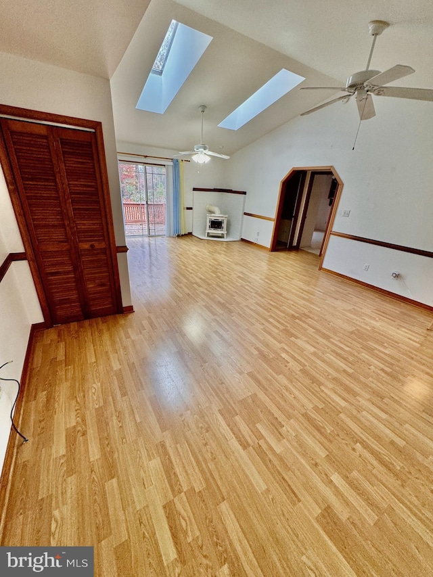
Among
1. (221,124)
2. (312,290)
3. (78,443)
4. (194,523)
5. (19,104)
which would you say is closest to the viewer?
(194,523)

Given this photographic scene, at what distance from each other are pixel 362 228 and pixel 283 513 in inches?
168

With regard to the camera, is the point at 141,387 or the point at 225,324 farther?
the point at 225,324

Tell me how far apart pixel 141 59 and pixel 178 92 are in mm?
903

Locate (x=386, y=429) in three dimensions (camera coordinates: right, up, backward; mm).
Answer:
(1213, -1008, -1613)

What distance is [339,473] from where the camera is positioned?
1338 mm

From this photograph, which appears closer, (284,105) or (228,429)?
(228,429)

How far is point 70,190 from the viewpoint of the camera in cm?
219

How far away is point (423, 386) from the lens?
2012 mm

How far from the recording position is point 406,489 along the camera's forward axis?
1283 mm

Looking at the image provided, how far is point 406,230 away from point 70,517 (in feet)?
15.6

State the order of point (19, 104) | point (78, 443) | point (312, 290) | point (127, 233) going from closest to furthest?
point (78, 443) < point (19, 104) < point (312, 290) < point (127, 233)

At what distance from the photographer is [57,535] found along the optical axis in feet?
3.36

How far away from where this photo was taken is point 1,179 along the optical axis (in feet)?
6.20

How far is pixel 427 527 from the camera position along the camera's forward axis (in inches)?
44.6

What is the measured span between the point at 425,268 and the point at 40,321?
16.7 ft

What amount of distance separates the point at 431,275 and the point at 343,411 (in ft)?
9.57

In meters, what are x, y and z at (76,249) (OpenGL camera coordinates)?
(-1.48, 0.41, -2.38)

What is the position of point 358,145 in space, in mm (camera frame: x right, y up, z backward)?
(2431, 2436, -3861)

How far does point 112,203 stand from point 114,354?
1.56 m

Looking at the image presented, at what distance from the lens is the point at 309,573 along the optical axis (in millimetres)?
966

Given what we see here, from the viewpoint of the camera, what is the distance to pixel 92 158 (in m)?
2.20

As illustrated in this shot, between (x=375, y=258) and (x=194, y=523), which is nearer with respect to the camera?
(x=194, y=523)
